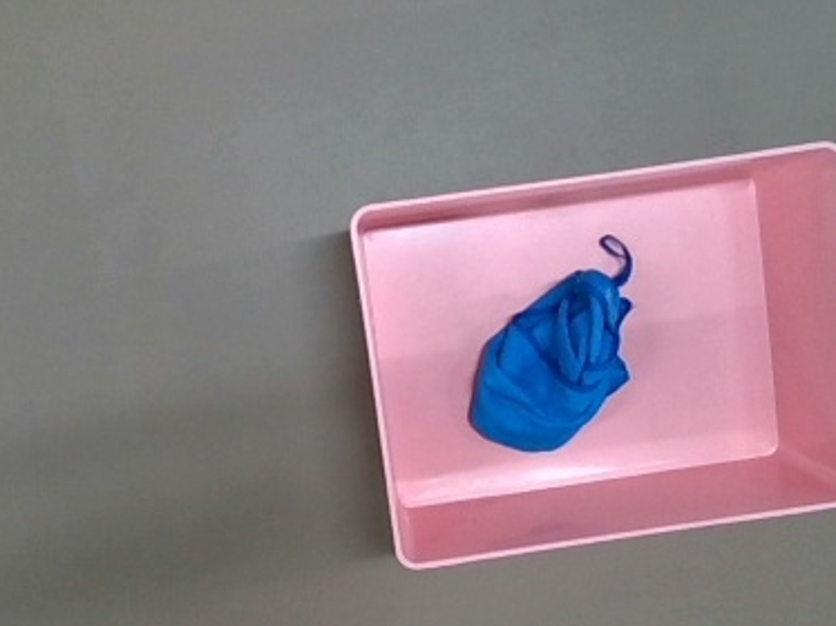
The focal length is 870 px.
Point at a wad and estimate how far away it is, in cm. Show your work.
Pixel: (553, 361)
Endpoints: (484, 434), (624, 295)
Size in pixels = sqrt((624 - 484)^2 + (434 - 295)^2) = 197 px
Physical size ≈ 14.4 cm
Depth = focal length * physical size / size in pixels = 870 * 14.4 / 197 = 63.6 cm
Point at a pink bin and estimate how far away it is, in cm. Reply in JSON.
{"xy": [600, 530], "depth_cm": 58.7}
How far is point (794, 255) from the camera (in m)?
0.616
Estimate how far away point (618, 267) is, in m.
0.653
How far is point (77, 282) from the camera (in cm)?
65.0
